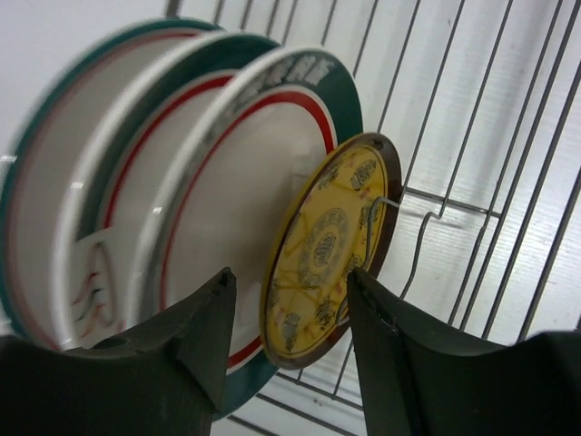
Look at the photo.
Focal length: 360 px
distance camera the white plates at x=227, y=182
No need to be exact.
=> Roughly 0.16 m from the viewpoint.
